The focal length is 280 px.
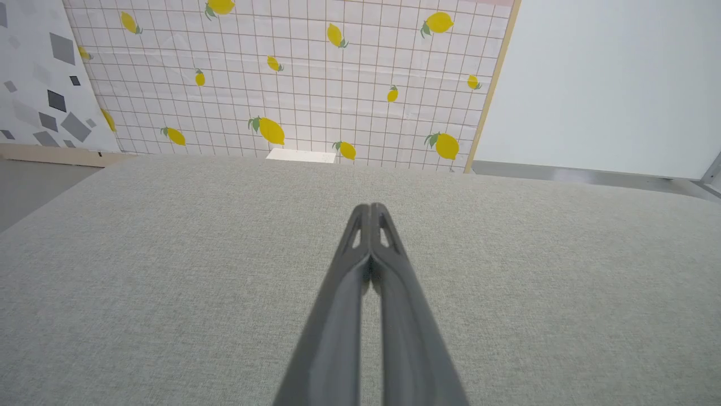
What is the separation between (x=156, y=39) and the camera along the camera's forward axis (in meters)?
0.79

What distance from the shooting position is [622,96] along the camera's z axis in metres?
0.99

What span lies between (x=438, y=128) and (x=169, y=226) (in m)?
0.81

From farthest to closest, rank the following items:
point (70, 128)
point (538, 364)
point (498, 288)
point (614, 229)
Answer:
1. point (70, 128)
2. point (614, 229)
3. point (498, 288)
4. point (538, 364)

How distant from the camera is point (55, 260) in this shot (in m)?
0.25

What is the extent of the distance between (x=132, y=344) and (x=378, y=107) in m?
0.82

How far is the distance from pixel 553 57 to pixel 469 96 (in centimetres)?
38.8

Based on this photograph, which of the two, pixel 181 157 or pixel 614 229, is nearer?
pixel 614 229

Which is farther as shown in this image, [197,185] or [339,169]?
[339,169]

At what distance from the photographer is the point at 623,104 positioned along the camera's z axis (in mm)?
1008

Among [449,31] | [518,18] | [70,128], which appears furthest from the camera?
[70,128]

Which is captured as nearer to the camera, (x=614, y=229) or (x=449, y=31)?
(x=614, y=229)

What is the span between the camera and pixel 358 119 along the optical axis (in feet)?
2.96

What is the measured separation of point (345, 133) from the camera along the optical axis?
930mm

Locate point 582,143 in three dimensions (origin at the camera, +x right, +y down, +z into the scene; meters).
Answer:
(0.910, -0.205, 1.101)

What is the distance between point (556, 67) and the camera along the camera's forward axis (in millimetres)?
952

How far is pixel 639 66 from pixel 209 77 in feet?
4.83

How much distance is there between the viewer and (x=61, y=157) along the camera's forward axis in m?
1.03

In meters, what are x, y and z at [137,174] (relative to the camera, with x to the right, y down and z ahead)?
(-0.318, -0.028, 0.389)

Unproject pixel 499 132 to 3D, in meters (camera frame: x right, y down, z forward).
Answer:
(0.559, -0.243, 1.090)

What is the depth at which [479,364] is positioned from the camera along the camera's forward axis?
19.2 centimetres

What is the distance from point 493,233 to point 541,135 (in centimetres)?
100.5

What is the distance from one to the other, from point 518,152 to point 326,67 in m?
0.84
